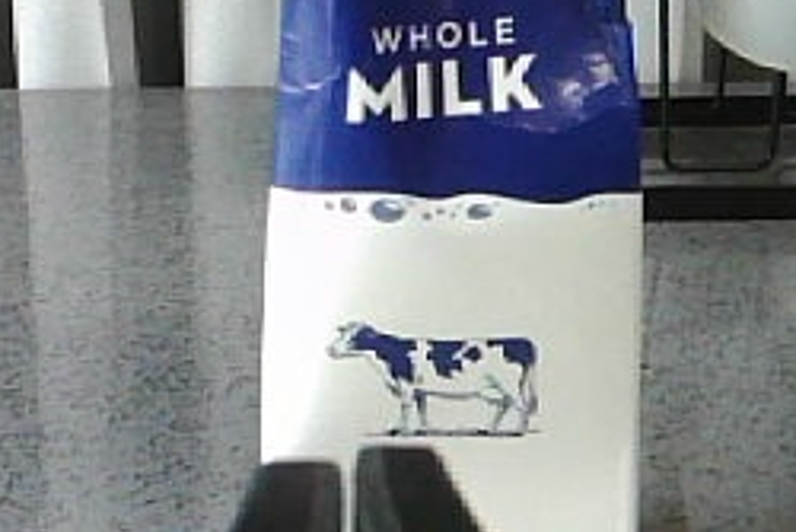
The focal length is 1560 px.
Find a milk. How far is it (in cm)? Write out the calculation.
Location: (453, 173)
Edges: (274, 164), (637, 172)
Apparent size = √((637 - 274)² + (172 - 164)²) = 363 px
Real size ≈ 6.5 cm
Distance from the camera = focal length · real size / apparent size = 1560 · 6.5 / 363 = 27.9 cm
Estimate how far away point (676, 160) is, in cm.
63.0
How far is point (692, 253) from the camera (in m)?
0.547
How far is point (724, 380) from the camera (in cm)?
45.2
